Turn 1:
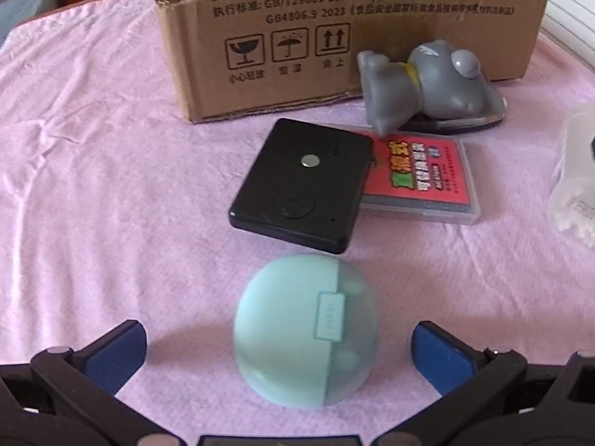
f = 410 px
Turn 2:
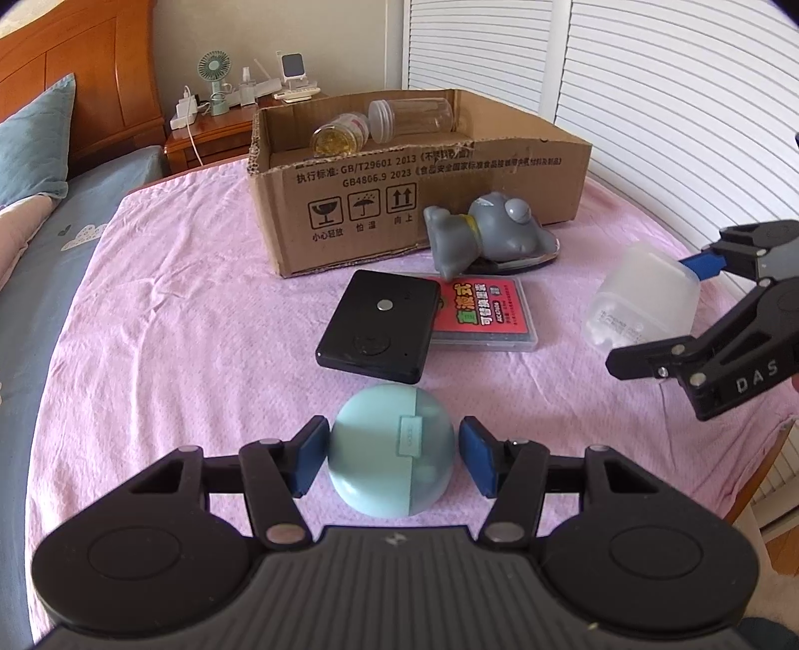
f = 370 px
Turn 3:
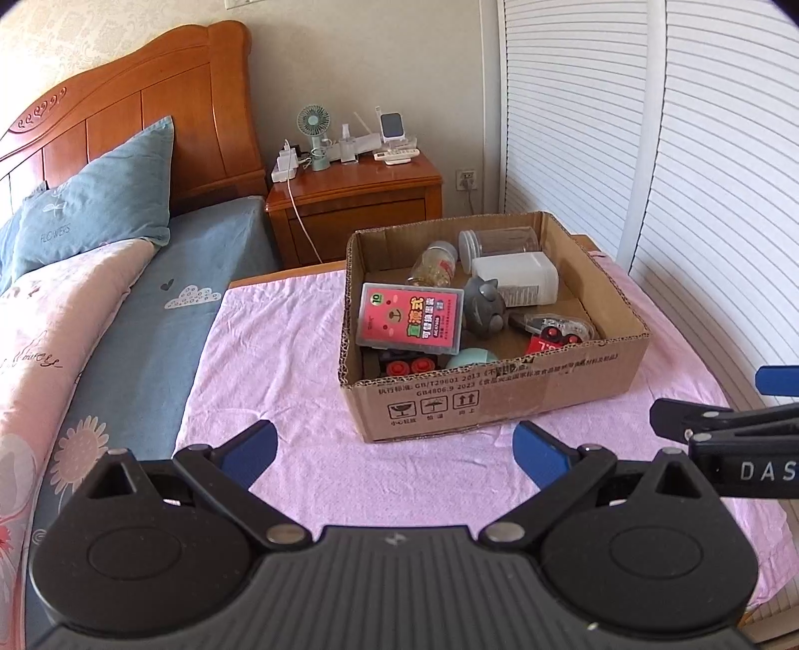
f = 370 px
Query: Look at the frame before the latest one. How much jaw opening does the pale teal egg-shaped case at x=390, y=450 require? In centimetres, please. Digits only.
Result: 4.8
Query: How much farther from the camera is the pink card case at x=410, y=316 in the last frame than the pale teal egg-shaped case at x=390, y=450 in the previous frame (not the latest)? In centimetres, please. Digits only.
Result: 18.1
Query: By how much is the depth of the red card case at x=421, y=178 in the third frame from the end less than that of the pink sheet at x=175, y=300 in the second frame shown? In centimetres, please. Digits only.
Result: 3.6
